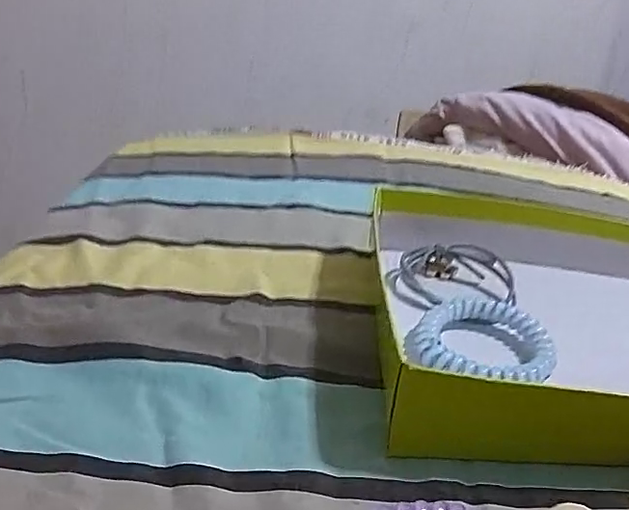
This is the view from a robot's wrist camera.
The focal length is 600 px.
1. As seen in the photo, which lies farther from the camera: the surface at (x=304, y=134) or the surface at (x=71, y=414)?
the surface at (x=304, y=134)
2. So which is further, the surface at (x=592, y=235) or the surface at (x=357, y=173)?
the surface at (x=357, y=173)
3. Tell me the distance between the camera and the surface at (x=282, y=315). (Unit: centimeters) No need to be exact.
approximately 25cm
